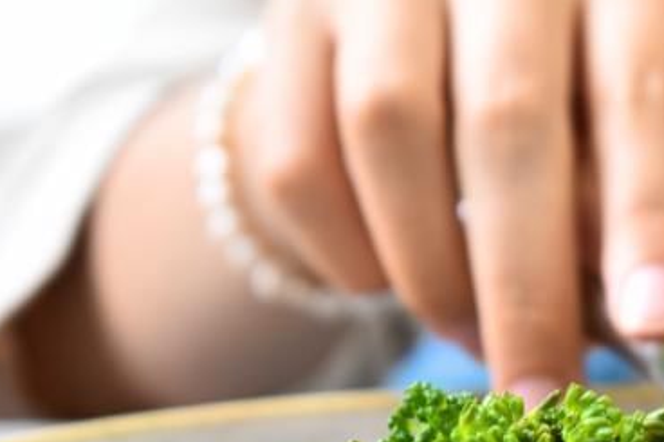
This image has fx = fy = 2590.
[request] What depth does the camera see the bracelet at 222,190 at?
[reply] Approximately 57.9 cm.
